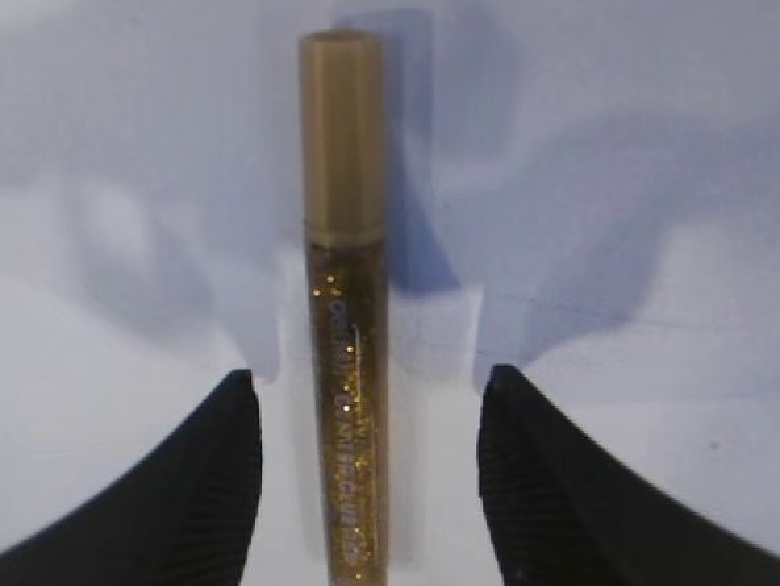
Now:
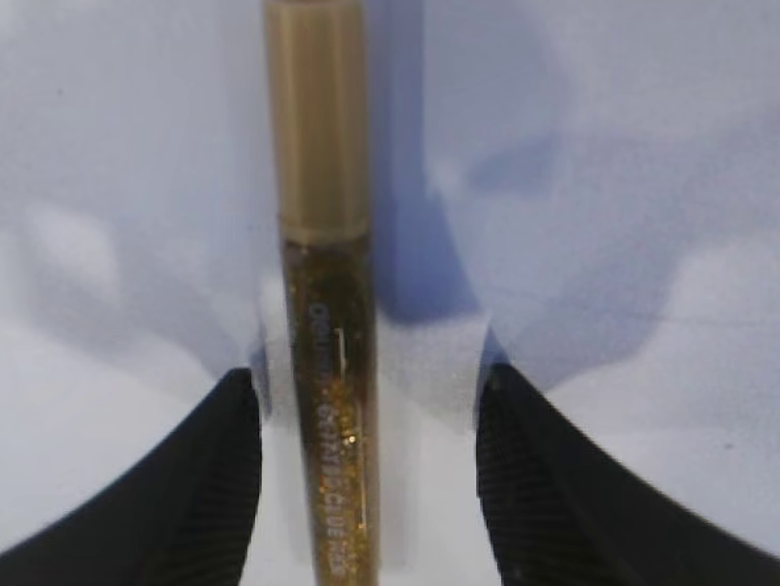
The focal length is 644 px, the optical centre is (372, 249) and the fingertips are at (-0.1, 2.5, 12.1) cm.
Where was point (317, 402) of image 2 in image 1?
[334, 392]
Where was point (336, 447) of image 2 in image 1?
[350, 435]
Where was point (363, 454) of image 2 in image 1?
[375, 445]
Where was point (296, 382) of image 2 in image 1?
[315, 373]
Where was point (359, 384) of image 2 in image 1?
[372, 378]
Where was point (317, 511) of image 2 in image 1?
[331, 498]
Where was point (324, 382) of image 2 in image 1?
[341, 373]
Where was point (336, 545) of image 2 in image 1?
[348, 533]
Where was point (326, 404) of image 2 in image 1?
[342, 394]
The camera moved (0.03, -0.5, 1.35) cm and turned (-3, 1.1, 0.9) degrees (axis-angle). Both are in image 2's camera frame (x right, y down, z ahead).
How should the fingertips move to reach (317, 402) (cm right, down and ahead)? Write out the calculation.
In image 1: (334, 392)
Lens distortion: small
Without the rotation = (334, 392) rotated by (3, -1.1, -0.9) degrees = (324, 358)
Shift in y = 358 − 402 = -44 px
Pixels from centre = 358 − 249 = 109 px
Depth = (focal length × move down − pixels from centre × move ahead) / shift = (644 × (-0.5) − 109 × 1.35) / (-44) = (-322 − 147.15) / (-44) = -469.15 / (-44) = 10.7 cm
Right of the camera = (x − centre x) × depth / focal length = (317 − 372) × 10.7 / 644 = -0.9 cm
Down from the camera = (y − centre y) × depth / focal length = (402 − 249) × 10.7 / 644 = 2.5 cm
From the fingertips = (right, down, depth) − fingertips = (-0.9, 2.5, 10.7) − (-0.1, 2.5, 12.1) = (-0.8, 0.0, -1.4) cm
Between the fingers? yes
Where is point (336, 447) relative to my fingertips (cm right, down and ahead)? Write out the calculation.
In image 1: (350, 435)
Lens distortion: small
Without the rotation = (350, 435) rotated by (3, -1.1, -0.9) degrees = (341, 400)
Shift in y = 400 − 447 = -47 px
Pixels from centre = 400 − 249 = 151 px
Depth = (focal length × move down − pixels from centre × move ahead) / shift = (644 × (-0.5) − 151 × 1.35) / (-47) = (-322 − 203.85) / (-47) = -525.85 / (-47) = 11.2 cm
Right of the camera = (x − centre x) × depth / focal length = (336 − 372) × 11.2 / 644 = -0.6 cm
Down from the camera = (y − centre y) × depth / focal length = (447 − 249) × 11.2 / 644 = 3.4 cm
From the fingertips = (right, down, depth) − fingertips = (-0.6, 3.4, 11.2) − (-0.1, 2.5, 12.1) = (-0.5, 0.9, -0.9) cm
Between the fingers? yes
